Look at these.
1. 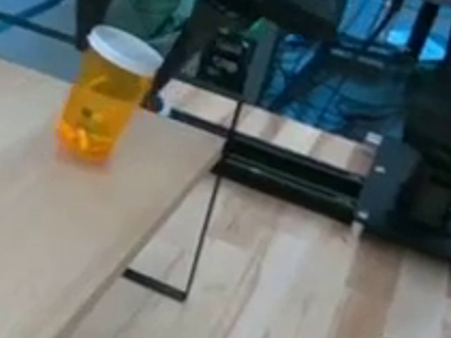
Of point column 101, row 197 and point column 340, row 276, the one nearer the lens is point column 101, row 197.
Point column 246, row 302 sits 57.6 centimeters from the camera.
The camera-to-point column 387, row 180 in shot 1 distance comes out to 77.1 centimeters.
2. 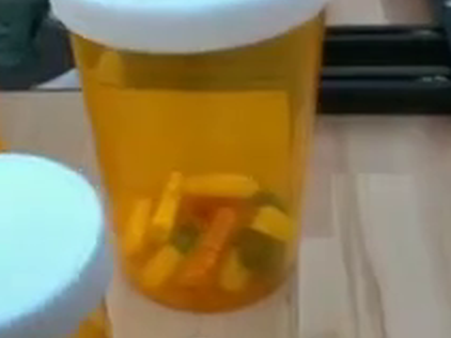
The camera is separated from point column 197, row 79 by 10.3 centimeters.
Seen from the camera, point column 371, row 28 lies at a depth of 48.8 centimeters.
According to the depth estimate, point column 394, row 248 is 35.6 centimeters from the camera.
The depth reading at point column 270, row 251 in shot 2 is 13.6 centimeters.
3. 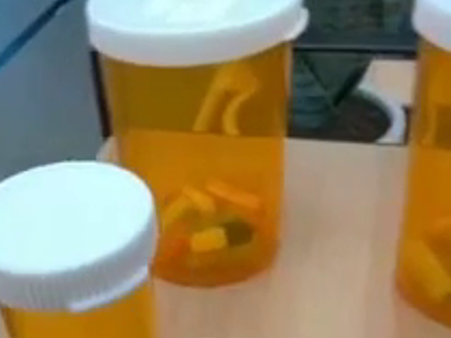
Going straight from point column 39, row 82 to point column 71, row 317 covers 263.8 centimeters.
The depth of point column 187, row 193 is 15.9 centimeters.
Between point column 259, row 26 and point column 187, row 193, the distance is 4.1 centimeters.
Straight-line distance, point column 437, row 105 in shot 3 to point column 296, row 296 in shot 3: 5.4 centimeters.
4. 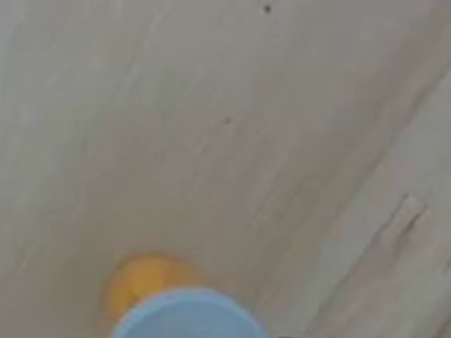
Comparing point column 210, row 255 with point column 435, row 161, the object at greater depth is point column 435, row 161.
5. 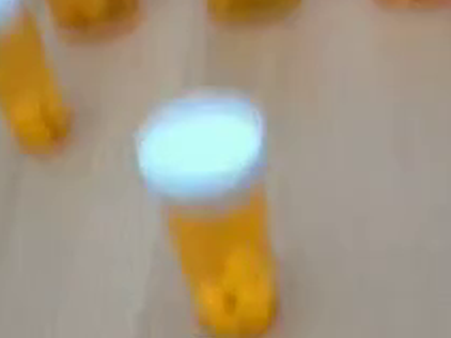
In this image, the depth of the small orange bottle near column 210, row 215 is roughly 15.3 centimeters.
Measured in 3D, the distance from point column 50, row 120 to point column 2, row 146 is 2.5 centimeters.
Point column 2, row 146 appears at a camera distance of 25.2 centimeters.
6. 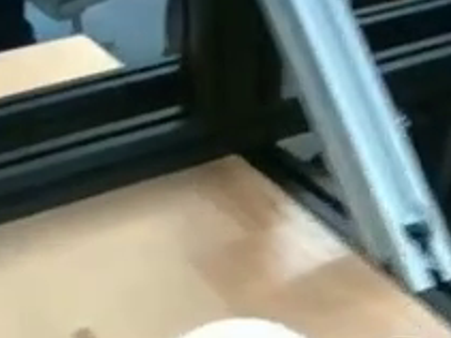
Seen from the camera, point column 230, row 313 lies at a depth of 21.8 centimeters.
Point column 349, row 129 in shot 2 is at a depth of 43.4 centimeters.
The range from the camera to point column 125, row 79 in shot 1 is 38.9 centimeters.
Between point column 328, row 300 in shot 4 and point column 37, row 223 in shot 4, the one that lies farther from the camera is point column 328, row 300 in shot 4.
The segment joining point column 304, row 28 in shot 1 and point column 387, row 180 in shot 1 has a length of 45.0 centimeters.
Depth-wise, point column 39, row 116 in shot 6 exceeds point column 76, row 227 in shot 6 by 4.6 centimeters.
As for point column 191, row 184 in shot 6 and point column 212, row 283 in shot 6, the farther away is point column 191, row 184 in shot 6.
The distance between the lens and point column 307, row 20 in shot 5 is 27.7 centimeters.
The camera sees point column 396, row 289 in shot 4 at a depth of 33.0 centimeters.
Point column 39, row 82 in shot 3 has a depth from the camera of 261.3 centimeters.
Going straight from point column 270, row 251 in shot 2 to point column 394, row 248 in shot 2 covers 23.2 centimeters.
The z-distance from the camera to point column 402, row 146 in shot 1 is 84.7 centimeters.
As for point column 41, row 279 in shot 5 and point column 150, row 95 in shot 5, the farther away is point column 150, row 95 in shot 5.
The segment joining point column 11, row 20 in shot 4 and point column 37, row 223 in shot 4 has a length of 4.5 centimeters.
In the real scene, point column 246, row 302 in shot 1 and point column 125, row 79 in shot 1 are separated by 25.7 centimeters, point to point.
